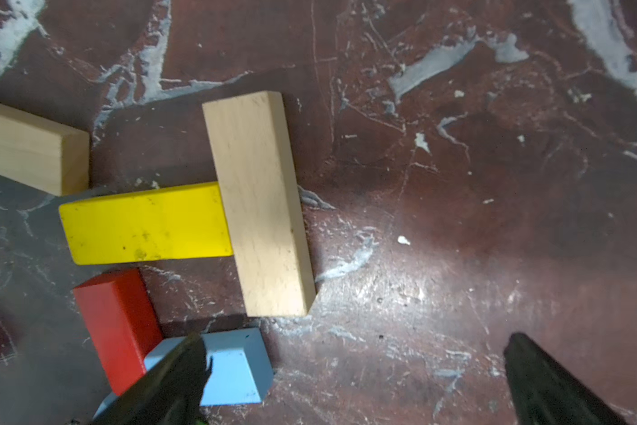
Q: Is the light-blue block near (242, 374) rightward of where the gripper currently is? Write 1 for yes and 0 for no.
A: 0
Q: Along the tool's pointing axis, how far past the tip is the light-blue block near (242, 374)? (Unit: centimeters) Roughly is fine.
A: Estimated 3 cm.
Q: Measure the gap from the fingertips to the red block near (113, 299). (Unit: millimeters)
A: 135 mm in a straight line.
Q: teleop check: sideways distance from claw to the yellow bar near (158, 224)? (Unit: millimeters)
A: 91 mm left.
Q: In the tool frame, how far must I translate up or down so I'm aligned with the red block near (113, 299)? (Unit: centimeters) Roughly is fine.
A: Go 3 cm down.
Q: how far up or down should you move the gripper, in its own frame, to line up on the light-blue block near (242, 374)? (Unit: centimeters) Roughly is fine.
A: Go 6 cm down.
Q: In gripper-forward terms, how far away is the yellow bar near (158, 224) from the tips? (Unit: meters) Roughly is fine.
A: 0.05 m ahead.
